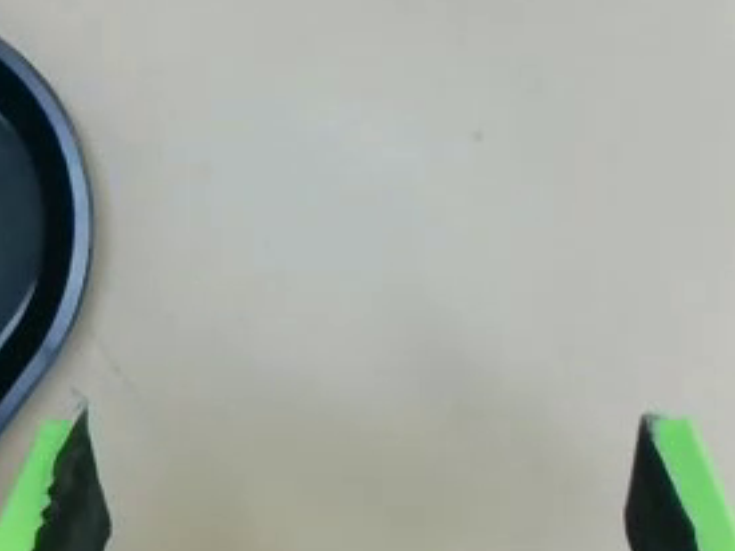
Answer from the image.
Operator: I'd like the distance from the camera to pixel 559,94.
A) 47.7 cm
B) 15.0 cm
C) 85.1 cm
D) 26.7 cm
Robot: D
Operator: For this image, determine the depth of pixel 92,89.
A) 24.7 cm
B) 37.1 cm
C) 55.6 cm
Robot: A
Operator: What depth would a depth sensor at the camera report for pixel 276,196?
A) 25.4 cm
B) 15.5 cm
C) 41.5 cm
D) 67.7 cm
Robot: A
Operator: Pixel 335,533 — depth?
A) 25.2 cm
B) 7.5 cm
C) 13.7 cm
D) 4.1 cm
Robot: A
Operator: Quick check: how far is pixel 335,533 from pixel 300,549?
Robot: 1.0 cm
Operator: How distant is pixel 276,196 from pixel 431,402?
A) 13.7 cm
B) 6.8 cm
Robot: B
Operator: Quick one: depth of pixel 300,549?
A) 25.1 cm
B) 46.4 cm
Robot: A
